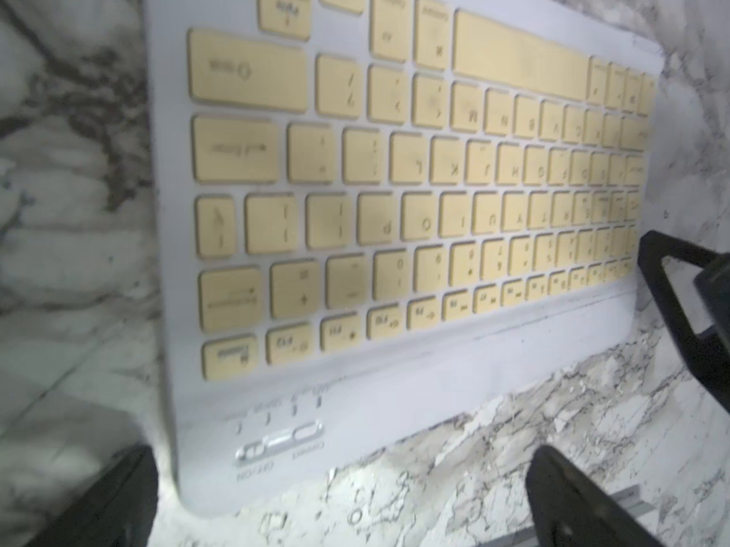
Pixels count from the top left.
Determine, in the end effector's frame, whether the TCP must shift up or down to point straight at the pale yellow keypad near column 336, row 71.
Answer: up
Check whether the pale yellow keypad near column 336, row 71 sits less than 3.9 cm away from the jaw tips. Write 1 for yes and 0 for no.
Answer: 0
